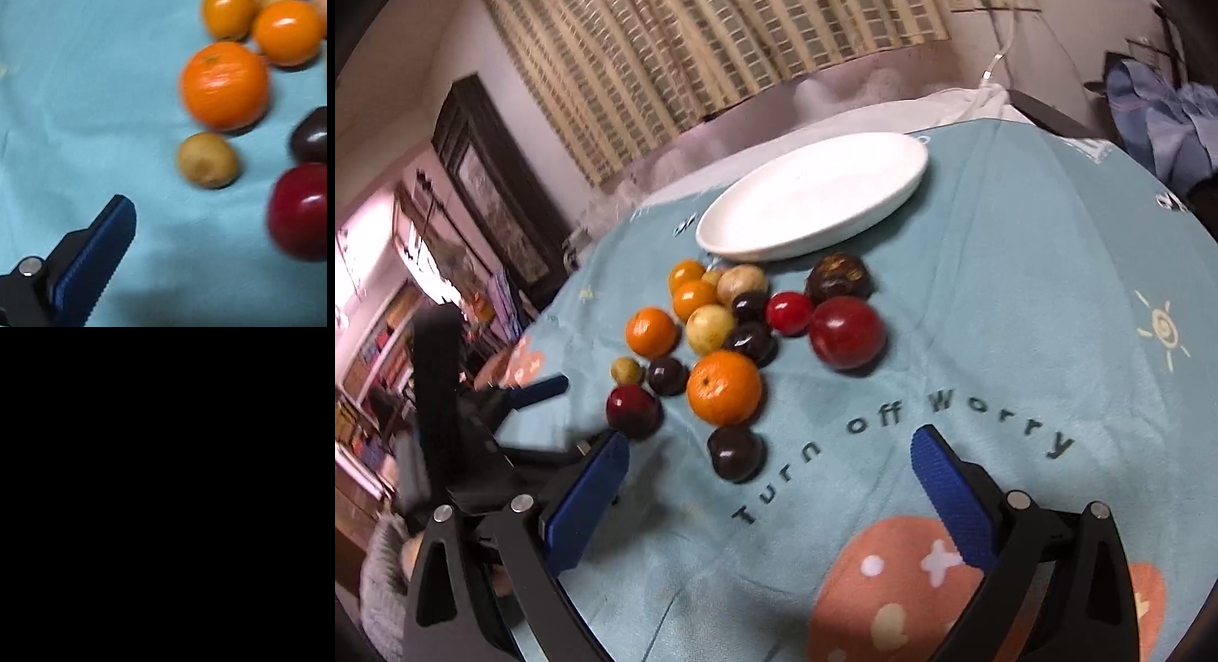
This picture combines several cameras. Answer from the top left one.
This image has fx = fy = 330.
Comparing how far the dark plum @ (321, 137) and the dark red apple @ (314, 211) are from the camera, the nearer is the dark red apple.
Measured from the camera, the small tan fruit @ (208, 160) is 150 millimeters away.
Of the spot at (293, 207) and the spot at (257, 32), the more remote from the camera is the spot at (257, 32).
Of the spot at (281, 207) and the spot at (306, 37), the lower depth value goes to the spot at (281, 207).
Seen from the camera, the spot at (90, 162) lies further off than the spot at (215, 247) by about 56 millimeters.
